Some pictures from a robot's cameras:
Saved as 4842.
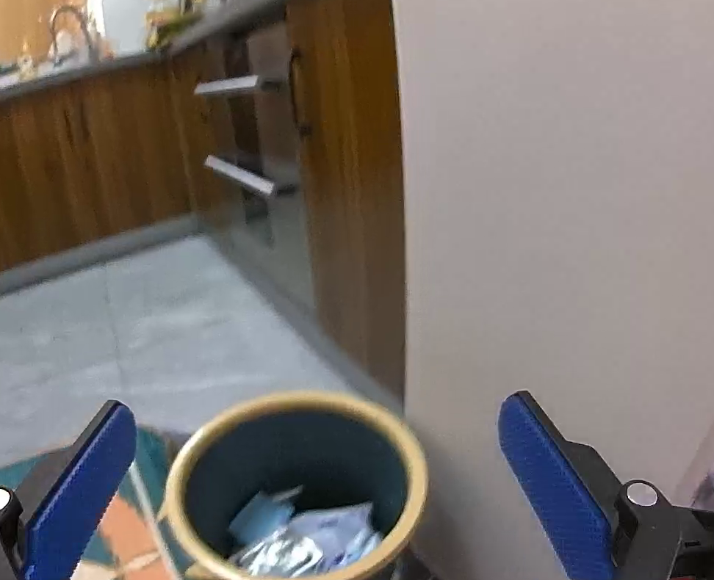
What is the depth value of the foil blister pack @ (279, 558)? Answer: The foil blister pack @ (279, 558) appears at a camera distance of 0.463 m.
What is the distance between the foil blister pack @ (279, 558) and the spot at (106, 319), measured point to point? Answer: As the crow flies, the foil blister pack @ (279, 558) to the spot at (106, 319) is 1.039 m.
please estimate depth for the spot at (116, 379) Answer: In this image, the depth of the spot at (116, 379) is roughly 0.970 m.
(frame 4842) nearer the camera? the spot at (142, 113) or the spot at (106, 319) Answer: Of the spot at (142, 113) and the spot at (106, 319), the camera is closer to the spot at (106, 319).
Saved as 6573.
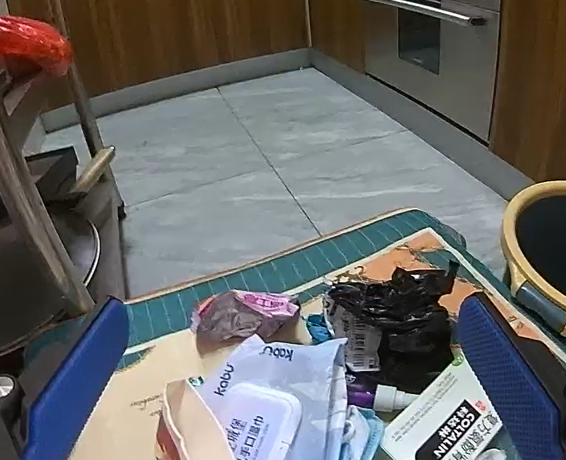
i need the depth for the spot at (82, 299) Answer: The camera sees the spot at (82, 299) at a depth of 0.419 m.
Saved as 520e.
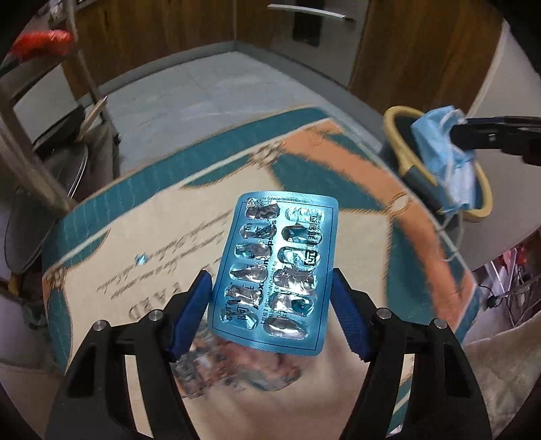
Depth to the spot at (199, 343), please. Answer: The depth of the spot at (199, 343) is 0.143 m.
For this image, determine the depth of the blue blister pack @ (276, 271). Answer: The depth at the blue blister pack @ (276, 271) is 0.112 m.
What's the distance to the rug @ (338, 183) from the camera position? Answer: The distance between the camera and the rug @ (338, 183) comes out to 0.230 m.
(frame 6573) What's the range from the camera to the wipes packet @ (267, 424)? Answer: The wipes packet @ (267, 424) has a depth from the camera of 0.270 m.
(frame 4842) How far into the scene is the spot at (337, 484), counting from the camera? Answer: The camera is separated from the spot at (337, 484) by 0.551 m.
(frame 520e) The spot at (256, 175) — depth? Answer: The camera is separated from the spot at (256, 175) by 0.231 m.
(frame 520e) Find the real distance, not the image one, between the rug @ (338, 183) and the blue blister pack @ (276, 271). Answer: The blue blister pack @ (276, 271) lies at a distance from the rug @ (338, 183) of about 0.158 m.
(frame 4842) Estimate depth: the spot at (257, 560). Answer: The z-distance from the camera to the spot at (257, 560) is 0.454 m.
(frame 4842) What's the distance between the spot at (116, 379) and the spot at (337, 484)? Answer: Going straight from the spot at (116, 379) to the spot at (337, 484) covers 0.694 m.
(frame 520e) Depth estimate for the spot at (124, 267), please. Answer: Along the camera's viewing axis, the spot at (124, 267) is 0.171 m out.
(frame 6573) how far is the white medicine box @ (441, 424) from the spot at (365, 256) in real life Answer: The estimated distance from the white medicine box @ (441, 424) to the spot at (365, 256) is 0.228 m.
